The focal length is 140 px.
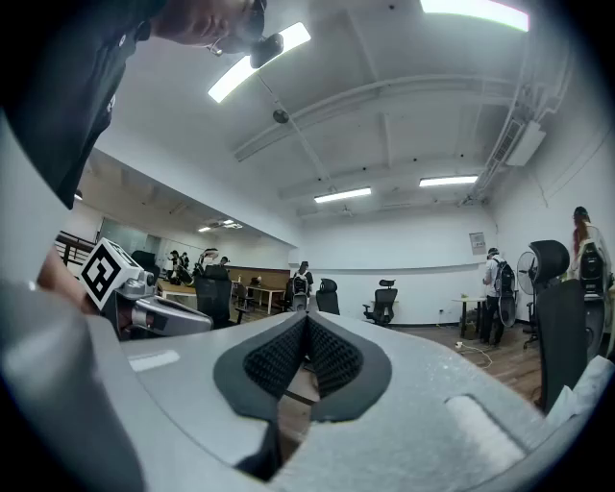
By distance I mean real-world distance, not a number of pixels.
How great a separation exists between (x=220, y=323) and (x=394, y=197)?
14.078ft

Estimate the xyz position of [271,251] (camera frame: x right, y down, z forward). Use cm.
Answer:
(-133.6, 40.0, 522.5)

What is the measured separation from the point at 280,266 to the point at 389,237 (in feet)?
11.580

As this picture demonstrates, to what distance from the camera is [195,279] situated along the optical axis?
56.66 inches

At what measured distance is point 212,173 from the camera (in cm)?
219.7

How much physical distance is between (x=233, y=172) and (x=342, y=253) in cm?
332.3

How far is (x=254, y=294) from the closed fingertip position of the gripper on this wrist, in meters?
5.638

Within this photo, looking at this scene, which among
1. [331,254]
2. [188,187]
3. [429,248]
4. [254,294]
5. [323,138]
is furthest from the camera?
[254,294]

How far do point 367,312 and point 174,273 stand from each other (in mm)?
3608

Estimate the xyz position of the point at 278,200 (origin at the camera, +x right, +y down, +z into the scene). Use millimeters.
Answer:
(-795, -1075, 3773)

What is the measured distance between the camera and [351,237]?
157.21 inches

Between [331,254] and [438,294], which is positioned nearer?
[438,294]

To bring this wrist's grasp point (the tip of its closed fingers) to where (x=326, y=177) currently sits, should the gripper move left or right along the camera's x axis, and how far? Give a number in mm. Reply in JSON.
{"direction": "right", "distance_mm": 409}

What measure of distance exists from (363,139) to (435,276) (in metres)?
3.371

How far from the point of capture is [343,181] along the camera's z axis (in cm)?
307.9

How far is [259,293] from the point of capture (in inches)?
194.60

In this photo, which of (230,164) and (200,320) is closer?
(200,320)

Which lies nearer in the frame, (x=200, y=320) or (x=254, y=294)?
(x=200, y=320)

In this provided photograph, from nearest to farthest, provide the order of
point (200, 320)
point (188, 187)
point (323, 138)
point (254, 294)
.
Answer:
point (200, 320), point (188, 187), point (323, 138), point (254, 294)

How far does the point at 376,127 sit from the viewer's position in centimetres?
187.9

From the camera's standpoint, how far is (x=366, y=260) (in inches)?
143.79

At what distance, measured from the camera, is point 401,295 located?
3052 millimetres

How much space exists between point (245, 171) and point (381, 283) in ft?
11.938

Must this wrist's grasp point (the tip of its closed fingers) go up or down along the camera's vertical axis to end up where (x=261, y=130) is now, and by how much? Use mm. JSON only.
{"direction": "up", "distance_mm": 1986}

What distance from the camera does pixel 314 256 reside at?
437.0cm

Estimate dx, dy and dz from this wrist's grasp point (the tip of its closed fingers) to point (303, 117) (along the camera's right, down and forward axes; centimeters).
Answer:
(-6.6, -196.2, 175.8)

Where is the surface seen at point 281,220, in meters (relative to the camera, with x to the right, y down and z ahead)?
(-0.718, -0.534, 3.831)
